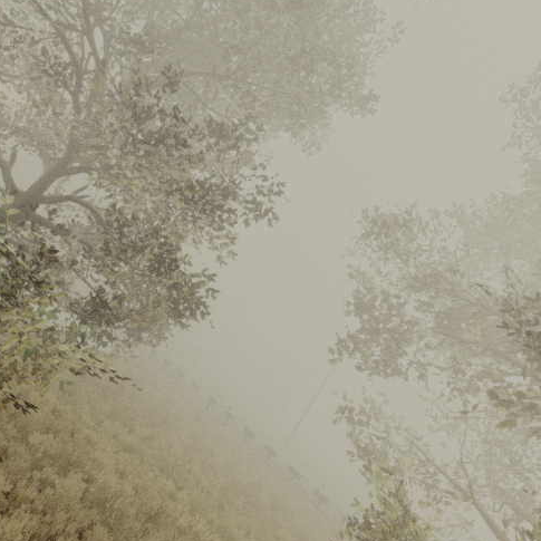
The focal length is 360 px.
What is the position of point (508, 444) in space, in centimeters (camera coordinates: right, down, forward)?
(818, 604, 1259)

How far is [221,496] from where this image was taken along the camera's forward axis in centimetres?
1121

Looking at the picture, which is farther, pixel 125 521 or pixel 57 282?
pixel 57 282

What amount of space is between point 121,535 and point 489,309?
10453 millimetres

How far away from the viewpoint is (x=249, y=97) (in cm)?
953

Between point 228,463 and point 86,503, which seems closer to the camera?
point 86,503

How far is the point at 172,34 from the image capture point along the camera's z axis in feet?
33.7

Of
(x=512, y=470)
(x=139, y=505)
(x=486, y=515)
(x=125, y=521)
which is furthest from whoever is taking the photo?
(x=512, y=470)

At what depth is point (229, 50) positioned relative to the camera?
35.3 feet

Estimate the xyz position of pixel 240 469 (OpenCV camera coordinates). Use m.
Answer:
(-1.43, 9.14, 16.12)

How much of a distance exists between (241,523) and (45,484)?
625cm

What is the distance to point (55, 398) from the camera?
948 cm

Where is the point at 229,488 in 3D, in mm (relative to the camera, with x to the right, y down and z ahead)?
(-1429, 7387, 11860)

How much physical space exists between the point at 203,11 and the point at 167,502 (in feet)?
43.3

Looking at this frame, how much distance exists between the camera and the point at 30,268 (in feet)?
25.9

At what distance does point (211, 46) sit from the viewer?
39.1 ft

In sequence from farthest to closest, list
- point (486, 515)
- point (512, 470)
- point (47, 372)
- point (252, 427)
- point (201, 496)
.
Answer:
point (252, 427), point (512, 470), point (201, 496), point (486, 515), point (47, 372)

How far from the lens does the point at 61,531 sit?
557cm

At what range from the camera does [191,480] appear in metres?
10.5

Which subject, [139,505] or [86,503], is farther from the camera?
[139,505]

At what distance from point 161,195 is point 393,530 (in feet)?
20.4
